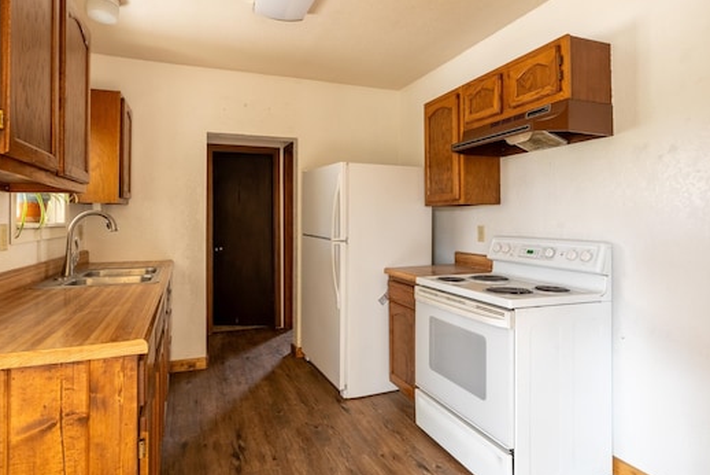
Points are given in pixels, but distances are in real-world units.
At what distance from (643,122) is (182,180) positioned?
3.02m

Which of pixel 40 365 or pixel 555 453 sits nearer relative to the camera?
pixel 40 365

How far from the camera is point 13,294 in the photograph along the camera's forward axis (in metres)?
1.73

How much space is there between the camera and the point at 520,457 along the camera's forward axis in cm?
188

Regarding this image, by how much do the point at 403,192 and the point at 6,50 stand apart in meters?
2.44

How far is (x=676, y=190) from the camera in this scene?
1.87m

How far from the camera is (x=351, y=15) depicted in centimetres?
254

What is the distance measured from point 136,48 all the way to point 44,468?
2.87m

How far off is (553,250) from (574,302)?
0.40m

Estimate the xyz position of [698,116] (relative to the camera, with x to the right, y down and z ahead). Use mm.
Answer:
(1393, -497, 1787)

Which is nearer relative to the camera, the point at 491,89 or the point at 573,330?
the point at 573,330

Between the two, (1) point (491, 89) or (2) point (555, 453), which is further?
(1) point (491, 89)

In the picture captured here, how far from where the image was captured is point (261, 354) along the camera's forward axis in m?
3.80

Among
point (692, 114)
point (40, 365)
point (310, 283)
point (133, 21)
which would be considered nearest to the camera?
point (40, 365)

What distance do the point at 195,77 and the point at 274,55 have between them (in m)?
0.74

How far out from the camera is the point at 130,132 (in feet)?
10.2

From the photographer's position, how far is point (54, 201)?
8.07ft

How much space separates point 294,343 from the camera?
3823 millimetres

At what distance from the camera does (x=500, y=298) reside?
1.89 m

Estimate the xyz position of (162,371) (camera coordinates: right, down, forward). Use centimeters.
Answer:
(-92, 63, 196)

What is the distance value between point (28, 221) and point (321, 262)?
1885mm

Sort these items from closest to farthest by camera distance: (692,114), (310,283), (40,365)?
(40,365)
(692,114)
(310,283)

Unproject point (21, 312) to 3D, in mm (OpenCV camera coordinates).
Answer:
(-1172, 262, 1407)
